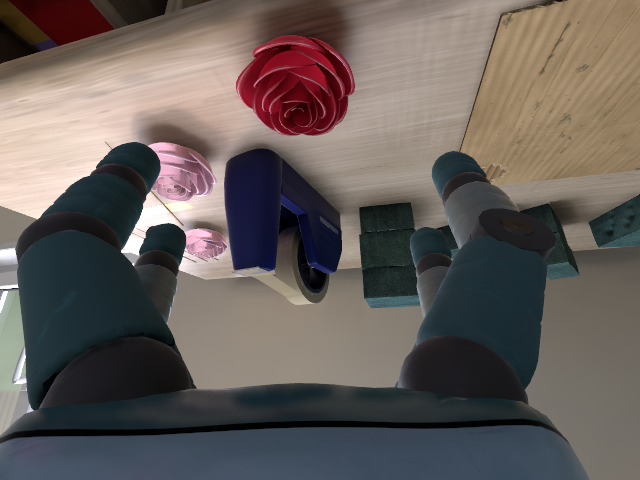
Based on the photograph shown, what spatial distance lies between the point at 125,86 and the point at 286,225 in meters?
0.22

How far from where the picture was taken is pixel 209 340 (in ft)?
2.73

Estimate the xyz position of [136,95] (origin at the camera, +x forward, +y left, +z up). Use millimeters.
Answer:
(232, 145, 114)

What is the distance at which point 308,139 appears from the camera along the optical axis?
28.4 centimetres

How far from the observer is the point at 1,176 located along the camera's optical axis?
0.33 meters

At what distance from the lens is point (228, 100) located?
0.781 ft

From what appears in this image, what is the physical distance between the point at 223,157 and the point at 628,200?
55.3cm

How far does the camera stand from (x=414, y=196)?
0.40 meters

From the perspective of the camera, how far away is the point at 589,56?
0.672 feet

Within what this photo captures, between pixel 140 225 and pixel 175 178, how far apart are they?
0.25m

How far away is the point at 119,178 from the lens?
0.282 feet

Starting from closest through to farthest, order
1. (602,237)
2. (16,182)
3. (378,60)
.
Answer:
1. (378,60)
2. (16,182)
3. (602,237)

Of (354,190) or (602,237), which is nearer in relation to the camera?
(354,190)

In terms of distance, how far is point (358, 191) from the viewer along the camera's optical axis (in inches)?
14.98

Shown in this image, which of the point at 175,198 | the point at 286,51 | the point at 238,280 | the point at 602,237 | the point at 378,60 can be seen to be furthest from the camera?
the point at 238,280

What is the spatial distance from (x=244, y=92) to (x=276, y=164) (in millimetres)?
95

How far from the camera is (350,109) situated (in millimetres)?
250

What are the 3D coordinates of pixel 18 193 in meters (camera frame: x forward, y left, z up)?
(0.368, 0.378, 0.058)

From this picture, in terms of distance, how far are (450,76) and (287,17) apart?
126mm

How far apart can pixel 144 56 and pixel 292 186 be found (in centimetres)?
16.2

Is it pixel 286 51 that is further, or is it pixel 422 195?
pixel 422 195

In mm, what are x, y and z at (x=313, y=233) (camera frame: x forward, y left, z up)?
(343, 8, 8)

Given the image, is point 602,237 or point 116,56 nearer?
point 116,56
